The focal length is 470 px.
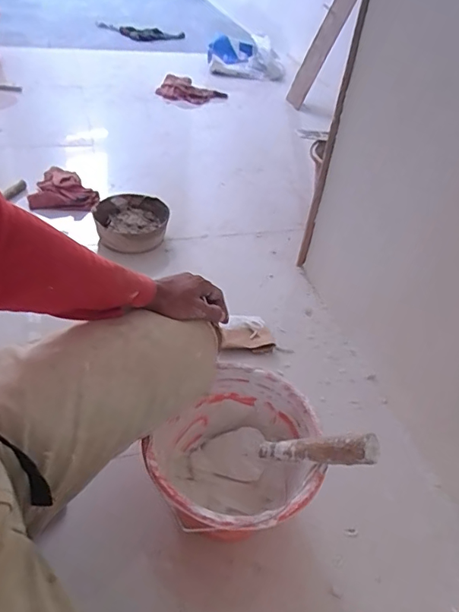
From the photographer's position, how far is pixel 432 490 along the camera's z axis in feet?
2.509

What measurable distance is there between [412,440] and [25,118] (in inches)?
85.91

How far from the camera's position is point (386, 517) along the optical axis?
2.401 feet

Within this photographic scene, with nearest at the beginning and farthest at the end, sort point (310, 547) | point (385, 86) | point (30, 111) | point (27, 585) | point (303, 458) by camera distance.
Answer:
point (27, 585), point (303, 458), point (310, 547), point (385, 86), point (30, 111)

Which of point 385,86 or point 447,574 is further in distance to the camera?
point 385,86

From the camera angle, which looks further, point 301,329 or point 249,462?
point 301,329

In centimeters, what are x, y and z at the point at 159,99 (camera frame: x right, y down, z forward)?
(-31.7, -93.3, 211.5)

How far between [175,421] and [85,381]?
195 millimetres

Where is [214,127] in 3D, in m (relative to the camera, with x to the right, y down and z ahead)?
(-0.063, -0.760, 2.003)

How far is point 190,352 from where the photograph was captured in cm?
63.6

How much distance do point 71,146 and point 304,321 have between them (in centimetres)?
161.2

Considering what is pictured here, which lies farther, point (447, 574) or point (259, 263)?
point (259, 263)

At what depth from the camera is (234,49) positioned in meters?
2.530

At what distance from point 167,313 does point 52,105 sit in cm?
196.2

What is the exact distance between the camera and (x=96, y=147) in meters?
2.142

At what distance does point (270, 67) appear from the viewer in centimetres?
247.2

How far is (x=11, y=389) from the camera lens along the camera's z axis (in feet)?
1.699

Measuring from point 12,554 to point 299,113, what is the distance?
212.4 cm

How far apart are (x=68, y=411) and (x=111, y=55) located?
8.204ft

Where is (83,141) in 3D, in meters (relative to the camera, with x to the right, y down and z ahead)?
(-0.667, -0.754, 2.153)

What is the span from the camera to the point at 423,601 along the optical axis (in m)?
0.619

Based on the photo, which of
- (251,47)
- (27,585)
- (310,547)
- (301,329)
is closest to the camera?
(27,585)

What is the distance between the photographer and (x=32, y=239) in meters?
0.485
